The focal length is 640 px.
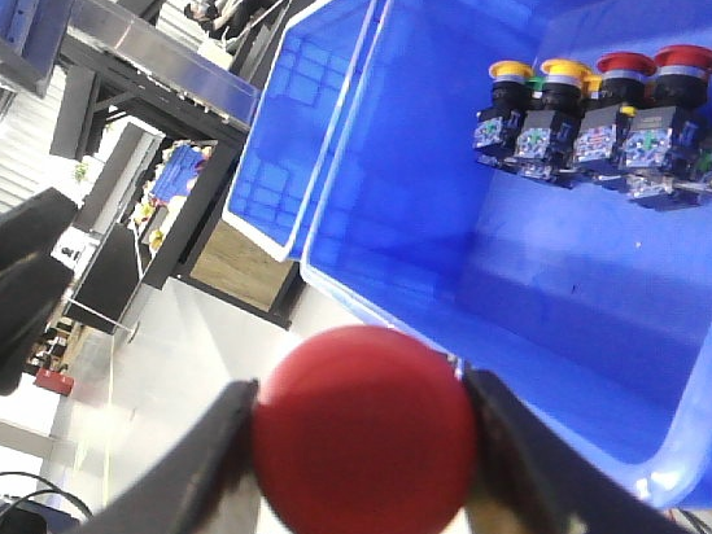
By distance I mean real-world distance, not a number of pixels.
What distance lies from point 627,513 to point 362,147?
1.712 ft

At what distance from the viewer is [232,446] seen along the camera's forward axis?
9.1 cm

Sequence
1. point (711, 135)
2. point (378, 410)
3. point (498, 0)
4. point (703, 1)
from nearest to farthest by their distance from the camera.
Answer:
1. point (378, 410)
2. point (711, 135)
3. point (703, 1)
4. point (498, 0)

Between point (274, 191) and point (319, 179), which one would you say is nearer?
point (319, 179)

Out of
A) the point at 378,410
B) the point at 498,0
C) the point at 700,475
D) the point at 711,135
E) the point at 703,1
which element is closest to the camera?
the point at 378,410

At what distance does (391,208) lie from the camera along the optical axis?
0.595 metres

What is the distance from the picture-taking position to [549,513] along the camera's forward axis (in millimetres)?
72

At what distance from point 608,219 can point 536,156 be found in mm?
71

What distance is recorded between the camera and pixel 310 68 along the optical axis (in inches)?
39.69

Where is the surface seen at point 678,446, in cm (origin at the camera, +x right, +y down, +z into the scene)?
(10.0, 5.6, 20.3)

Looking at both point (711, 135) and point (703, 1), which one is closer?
point (711, 135)

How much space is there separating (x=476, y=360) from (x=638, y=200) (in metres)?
0.183

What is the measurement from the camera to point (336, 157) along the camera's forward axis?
0.573 meters

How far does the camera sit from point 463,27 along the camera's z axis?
0.589 metres

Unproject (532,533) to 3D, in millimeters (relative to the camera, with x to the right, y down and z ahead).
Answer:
(21, 31, 77)

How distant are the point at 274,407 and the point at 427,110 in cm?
51.9

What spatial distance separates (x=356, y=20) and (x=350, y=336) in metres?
0.776

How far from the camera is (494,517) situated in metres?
0.094

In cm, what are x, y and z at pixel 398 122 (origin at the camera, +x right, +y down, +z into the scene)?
(3.9, -13.3, 58.3)

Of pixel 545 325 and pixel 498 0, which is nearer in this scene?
pixel 545 325

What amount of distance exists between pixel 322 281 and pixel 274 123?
0.551 meters

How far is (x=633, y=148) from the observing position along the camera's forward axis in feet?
1.307

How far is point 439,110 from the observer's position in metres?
0.595
